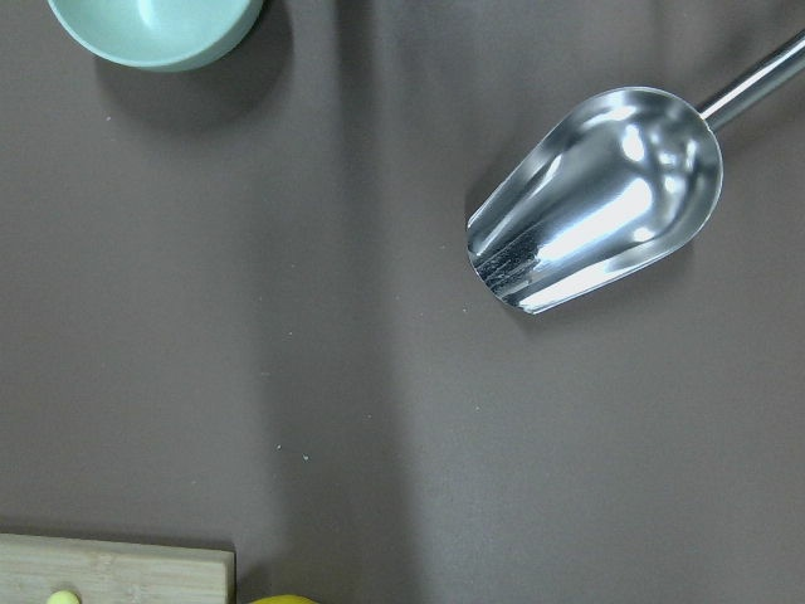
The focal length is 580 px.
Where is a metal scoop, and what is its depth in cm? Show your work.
Location: (591, 203)
Edge pixels: (609, 91), (685, 243)
Span in pixels = √((685 - 609)² + (243 - 91)²) = 170 px
Real span ≈ 9.5 cm
Depth = focal length · real span / span in pixels = 580 · 9.5 / 170 = 32.4 cm
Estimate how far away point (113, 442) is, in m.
0.398
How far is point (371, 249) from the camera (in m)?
0.377
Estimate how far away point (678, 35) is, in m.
0.355
